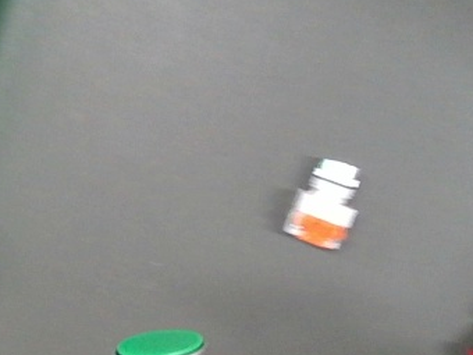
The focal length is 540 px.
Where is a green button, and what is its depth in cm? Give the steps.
Position in the image: (164, 344)
Edge pixels: (117, 345), (202, 345)
Size in pixels = 202 - 117 = 85 px
True size ≈ 2.4 cm
Depth = focal length * true size / size in pixels = 540 * 2.4 / 85 = 15.2 cm
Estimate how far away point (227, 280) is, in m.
0.444
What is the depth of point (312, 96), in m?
0.406
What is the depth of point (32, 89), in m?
0.417
